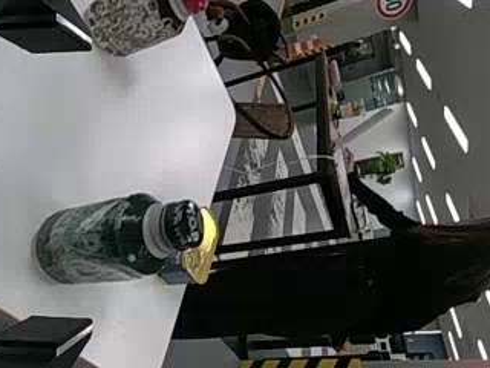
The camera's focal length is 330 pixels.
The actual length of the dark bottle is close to 13.5cm.
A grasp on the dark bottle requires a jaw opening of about 6.3cm.
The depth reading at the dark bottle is 24.0cm.
